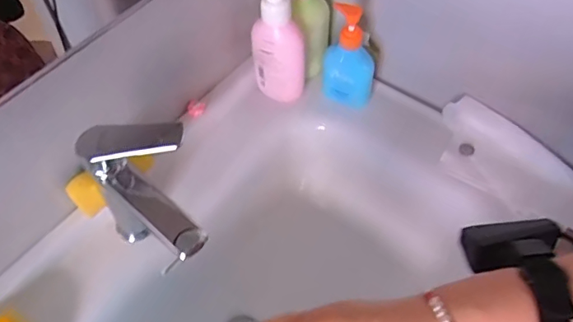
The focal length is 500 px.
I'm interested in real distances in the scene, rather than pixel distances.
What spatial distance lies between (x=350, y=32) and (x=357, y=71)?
6.6 centimetres

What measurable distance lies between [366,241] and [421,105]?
0.226m

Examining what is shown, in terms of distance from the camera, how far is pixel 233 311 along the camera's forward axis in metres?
0.731

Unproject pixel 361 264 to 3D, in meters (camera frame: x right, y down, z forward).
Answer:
(0.112, 0.157, 0.766)

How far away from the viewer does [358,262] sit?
2.515 feet

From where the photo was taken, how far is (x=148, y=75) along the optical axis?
714 millimetres

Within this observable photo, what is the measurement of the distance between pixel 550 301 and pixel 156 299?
51.6cm

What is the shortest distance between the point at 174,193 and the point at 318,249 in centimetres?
23.0

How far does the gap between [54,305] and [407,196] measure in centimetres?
49.7

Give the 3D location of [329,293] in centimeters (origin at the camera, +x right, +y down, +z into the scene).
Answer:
(6.4, 19.8, 75.9)

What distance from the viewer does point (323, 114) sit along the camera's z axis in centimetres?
76.6

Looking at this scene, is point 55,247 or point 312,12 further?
point 312,12

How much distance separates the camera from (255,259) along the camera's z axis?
0.745 metres

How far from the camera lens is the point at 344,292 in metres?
0.759

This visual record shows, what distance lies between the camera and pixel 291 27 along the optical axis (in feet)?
2.196

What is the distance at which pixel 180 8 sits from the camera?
0.665 m

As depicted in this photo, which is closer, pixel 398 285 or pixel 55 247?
pixel 55 247

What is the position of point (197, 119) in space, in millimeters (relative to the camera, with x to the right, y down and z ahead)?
(-131, -61, 734)

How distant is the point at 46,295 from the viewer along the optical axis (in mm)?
618

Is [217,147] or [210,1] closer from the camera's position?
[210,1]

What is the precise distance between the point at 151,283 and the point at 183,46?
0.334 metres
